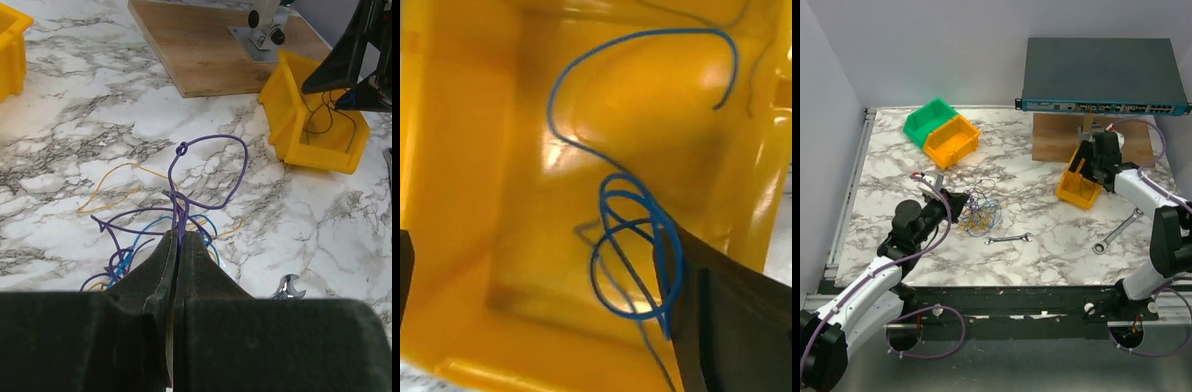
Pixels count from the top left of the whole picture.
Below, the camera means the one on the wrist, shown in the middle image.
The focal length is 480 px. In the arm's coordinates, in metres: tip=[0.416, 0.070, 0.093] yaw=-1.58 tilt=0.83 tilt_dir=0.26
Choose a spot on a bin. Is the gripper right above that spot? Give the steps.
Bin: at (462, 125)
Spot straight below the gripper: (582, 206)
Offset right in the picture ≈ -0.035 m
Offset up in the picture ≈ 0.037 m
Picture right, in the arm's axes = (cos(yaw), sin(yaw)) = (cos(-1.58), sin(-1.58)) = (-0.009, -1.000)
Picture up, in the arm's axes = (-sin(yaw), cos(yaw)) = (1.000, -0.009)
Move = offset right × picture right + offset up × picture up = -0.035 × (-0.009, -1.000) + 0.037 × (1.000, -0.009) = (0.037, 0.035) m
Target = tip + move = (0.416, 0.070) + (0.037, 0.035) = (0.453, 0.105) m
Distance to move = √(0.037² + 0.035²) = 0.051 m
Lined up (within 0.02 m)? 0.051 ≥ 0.02, so no
